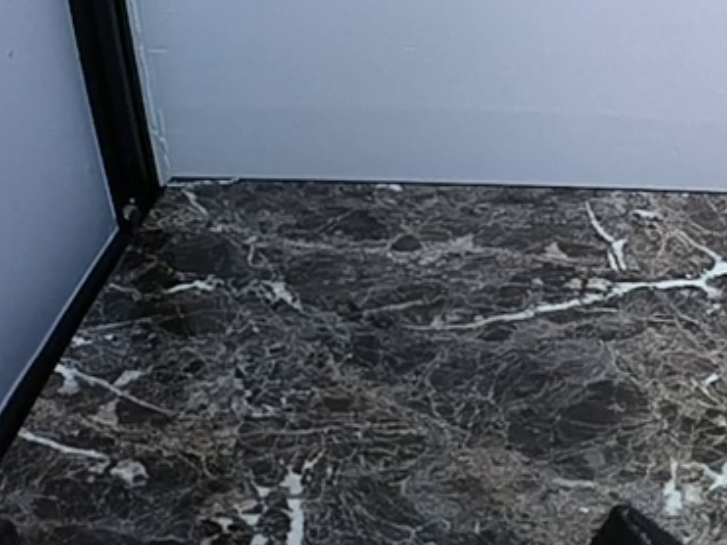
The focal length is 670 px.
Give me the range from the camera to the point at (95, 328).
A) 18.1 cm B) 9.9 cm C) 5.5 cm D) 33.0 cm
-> D) 33.0 cm
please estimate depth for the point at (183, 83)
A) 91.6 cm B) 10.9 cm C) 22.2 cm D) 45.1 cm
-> D) 45.1 cm
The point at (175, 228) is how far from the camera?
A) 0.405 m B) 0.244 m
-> A) 0.405 m
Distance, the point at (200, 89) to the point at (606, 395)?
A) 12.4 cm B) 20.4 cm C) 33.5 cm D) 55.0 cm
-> C) 33.5 cm
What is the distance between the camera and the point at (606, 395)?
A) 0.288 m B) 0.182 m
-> A) 0.288 m
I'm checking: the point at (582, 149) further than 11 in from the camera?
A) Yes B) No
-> A) Yes
